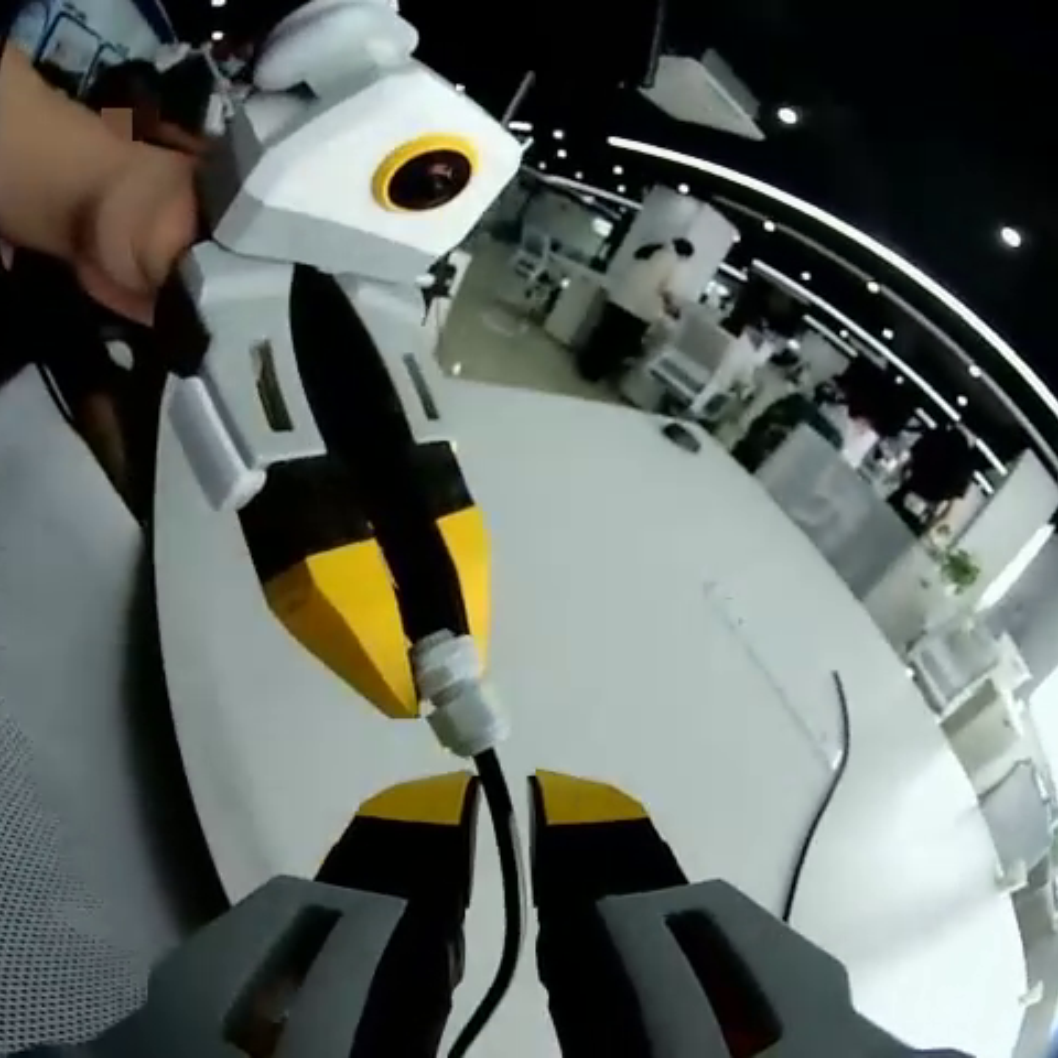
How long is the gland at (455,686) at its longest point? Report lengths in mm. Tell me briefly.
around 32 millimetres
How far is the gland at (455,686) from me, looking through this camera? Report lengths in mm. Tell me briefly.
It's 111 millimetres away.
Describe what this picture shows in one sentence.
Two grippers with yellow and black tips work with a black cable and a pale fitting above a white table, with a busy indoor space in the background.
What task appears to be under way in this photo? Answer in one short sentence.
Two grippers are handling a black cable with a light-colored fitting on it.
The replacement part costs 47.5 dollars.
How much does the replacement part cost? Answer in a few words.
47.5 dollars
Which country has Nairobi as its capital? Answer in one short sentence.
Nairobi is the capital of Kenya.
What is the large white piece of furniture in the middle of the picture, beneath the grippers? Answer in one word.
Table
